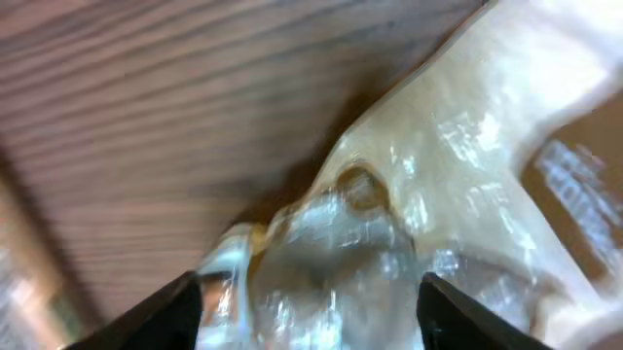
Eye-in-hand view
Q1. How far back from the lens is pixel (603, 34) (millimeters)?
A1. In this image, the depth of pixel (603, 34) is roughly 114 millimeters.

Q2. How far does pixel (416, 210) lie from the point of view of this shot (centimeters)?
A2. Pixel (416, 210) sits 13.5 centimeters from the camera.

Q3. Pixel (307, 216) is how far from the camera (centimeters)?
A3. The distance between the lens and pixel (307, 216) is 13.6 centimeters.

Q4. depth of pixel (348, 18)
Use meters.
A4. Pixel (348, 18) has a depth from the camera of 0.127 meters.

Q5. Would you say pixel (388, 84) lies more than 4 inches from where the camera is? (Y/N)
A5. Y

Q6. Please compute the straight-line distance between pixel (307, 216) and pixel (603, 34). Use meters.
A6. From pixel (307, 216) to pixel (603, 34) it is 0.130 meters.

